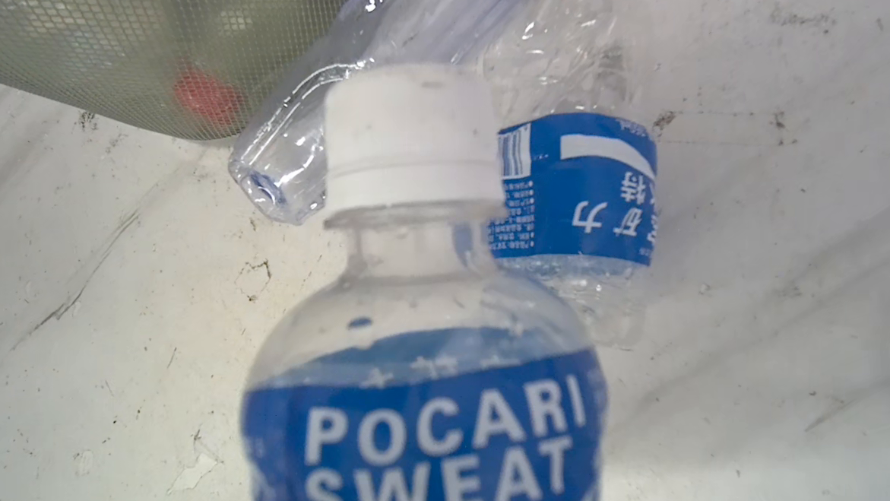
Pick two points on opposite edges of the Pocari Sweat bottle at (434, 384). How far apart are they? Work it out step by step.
Real size: about 4.8 cm
Opposite edges: (248, 384), (604, 384)
Apparent size = 604 - 248 = 356 px
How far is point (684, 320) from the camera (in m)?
0.209
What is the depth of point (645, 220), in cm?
17.6
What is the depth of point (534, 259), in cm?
17.5
